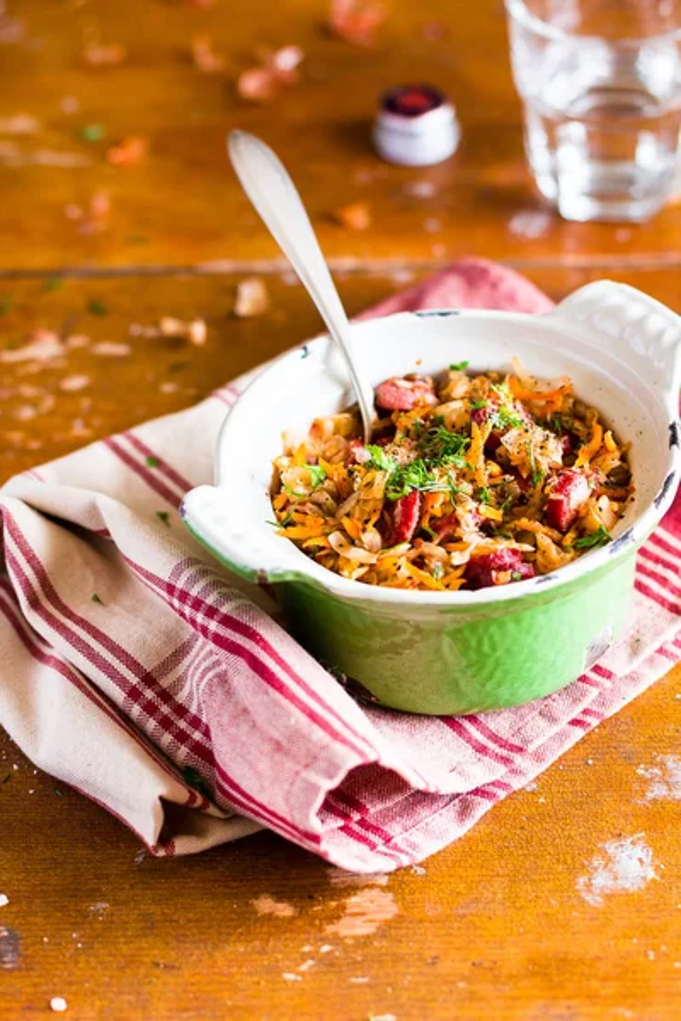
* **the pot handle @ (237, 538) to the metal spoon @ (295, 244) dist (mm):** 132
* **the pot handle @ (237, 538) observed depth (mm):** 655
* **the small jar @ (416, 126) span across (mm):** 41
